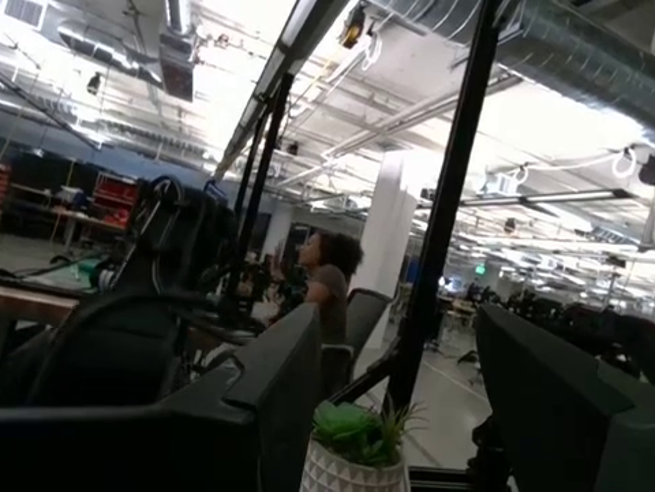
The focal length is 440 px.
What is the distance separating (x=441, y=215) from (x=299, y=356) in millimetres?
652

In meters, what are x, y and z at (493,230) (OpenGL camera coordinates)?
(2.099, 0.200, -5.423)

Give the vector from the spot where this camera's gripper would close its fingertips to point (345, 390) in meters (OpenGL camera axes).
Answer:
(0.009, -0.202, -0.573)

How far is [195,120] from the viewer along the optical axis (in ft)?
17.88

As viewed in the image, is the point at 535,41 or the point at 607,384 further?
the point at 535,41

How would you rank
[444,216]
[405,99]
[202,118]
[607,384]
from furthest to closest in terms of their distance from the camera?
1. [202,118]
2. [405,99]
3. [444,216]
4. [607,384]

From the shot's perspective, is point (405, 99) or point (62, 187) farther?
point (62, 187)

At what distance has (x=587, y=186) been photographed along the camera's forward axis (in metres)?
4.81

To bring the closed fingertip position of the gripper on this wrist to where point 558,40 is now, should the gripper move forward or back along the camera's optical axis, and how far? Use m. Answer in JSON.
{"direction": "forward", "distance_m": 2.158}

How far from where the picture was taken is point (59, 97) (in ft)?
17.02

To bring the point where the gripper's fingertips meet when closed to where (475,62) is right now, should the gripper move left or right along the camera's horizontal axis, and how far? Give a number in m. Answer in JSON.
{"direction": "right", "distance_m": 0.223}

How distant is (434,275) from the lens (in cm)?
69.8

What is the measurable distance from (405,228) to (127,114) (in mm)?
3452

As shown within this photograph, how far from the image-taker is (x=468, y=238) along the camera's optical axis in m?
5.50

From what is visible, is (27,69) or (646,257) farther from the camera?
(27,69)

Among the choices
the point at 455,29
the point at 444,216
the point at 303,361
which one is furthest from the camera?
the point at 455,29

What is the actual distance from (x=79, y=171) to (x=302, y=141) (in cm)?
255.4

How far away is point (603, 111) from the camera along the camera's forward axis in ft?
8.72

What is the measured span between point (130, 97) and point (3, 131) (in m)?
1.34

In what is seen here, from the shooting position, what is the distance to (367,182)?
563.3 cm

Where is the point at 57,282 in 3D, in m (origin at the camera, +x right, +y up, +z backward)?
(-1.025, -0.139, -1.782)

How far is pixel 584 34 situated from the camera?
226.9 cm

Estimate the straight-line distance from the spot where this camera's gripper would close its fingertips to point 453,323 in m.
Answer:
5.86

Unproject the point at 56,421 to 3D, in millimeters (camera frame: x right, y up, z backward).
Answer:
(-22, -14, -38)

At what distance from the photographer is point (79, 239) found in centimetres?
522.9

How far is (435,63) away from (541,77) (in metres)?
1.17

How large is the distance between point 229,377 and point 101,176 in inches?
232.45
